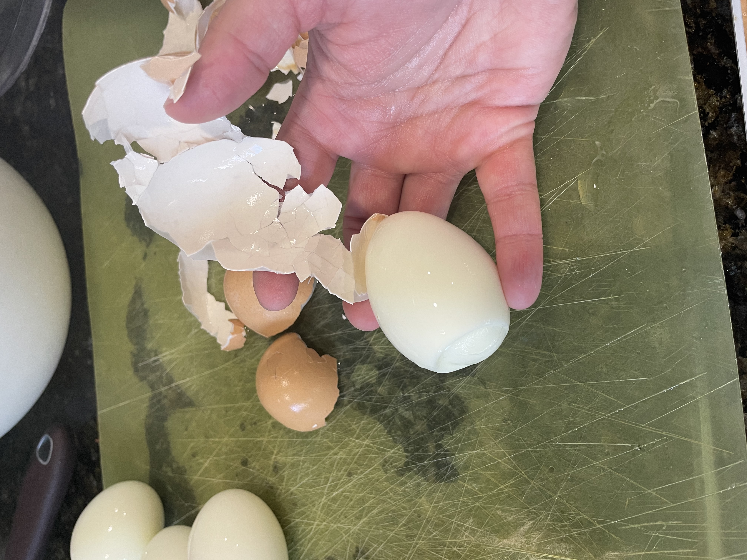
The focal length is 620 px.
The peeled egg on board @ x=434, y=292 measures 3.8 centimetres across.
The brown eggshell fragment @ x=296, y=384 measures 3.5 centimetres across.
Seen from the camera, of the broken eggshell @ x=214, y=179 and the peeled egg on board @ x=434, y=292 the further one is the broken eggshell.
